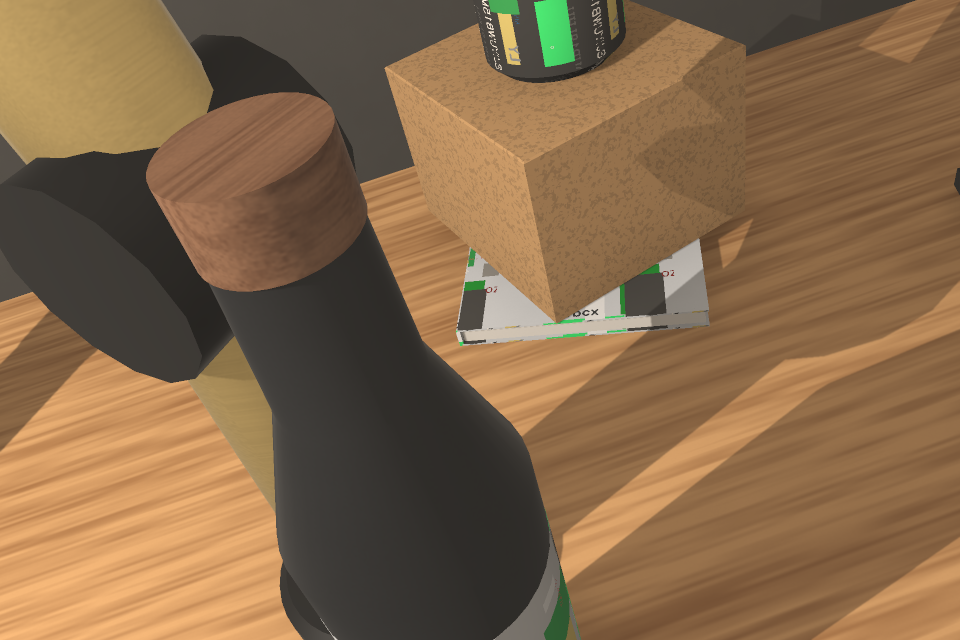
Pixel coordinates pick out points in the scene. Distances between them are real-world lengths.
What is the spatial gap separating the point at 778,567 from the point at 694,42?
0.229m

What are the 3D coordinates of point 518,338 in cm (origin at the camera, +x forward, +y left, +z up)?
(41.7, -1.9, -0.9)

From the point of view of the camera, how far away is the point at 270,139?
12.8 centimetres

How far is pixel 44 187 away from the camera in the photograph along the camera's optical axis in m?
0.163

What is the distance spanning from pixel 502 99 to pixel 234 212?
11.01 inches

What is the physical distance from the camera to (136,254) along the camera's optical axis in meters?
0.163

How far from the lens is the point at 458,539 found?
0.167 meters

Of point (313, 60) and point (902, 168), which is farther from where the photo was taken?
point (313, 60)

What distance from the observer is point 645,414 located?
1.207ft

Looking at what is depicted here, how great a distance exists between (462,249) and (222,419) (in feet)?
0.880

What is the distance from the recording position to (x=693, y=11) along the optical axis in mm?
668

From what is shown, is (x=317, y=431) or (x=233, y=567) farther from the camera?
(x=233, y=567)

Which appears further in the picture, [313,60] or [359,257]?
[313,60]

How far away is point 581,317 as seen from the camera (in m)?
0.404

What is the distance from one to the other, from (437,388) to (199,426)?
0.292 metres

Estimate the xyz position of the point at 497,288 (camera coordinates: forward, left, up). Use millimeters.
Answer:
(432, -9, 16)

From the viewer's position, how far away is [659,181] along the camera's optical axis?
39.0 cm
